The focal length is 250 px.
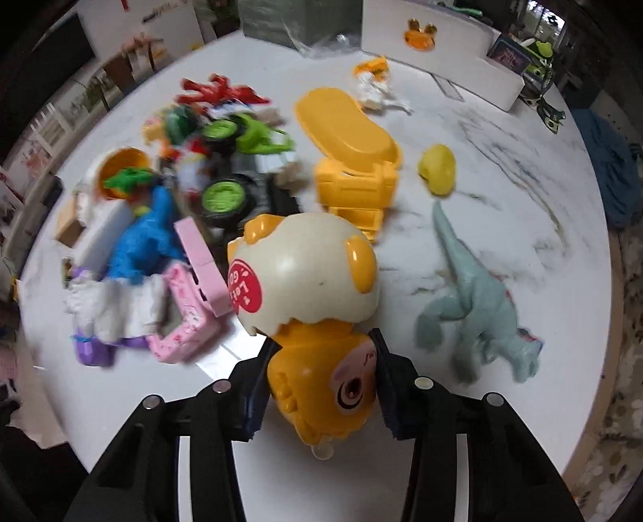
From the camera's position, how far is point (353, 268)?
0.077 metres

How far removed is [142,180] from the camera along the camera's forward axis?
12.9 centimetres

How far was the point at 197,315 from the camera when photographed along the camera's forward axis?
0.110 m

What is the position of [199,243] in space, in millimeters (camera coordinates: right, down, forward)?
(-59, -17, 106)

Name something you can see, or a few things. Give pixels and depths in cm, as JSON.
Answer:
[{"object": "egg-shell chick toy", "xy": [317, 312], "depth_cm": 7.5}]

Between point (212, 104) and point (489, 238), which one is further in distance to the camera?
point (212, 104)

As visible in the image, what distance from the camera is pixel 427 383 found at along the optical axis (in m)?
0.073

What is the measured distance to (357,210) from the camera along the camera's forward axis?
0.131 meters

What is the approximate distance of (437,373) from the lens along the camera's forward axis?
0.398 feet

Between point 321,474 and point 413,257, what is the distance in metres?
0.139

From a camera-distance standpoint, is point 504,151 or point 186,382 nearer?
point 186,382

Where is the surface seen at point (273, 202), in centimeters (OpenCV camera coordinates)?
(-2.3, -3.5, 10.9)

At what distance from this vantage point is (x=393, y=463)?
0.347 ft

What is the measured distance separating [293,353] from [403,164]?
0.157 metres

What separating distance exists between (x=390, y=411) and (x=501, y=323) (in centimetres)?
9.9

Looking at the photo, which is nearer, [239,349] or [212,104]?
[239,349]

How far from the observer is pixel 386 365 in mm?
85
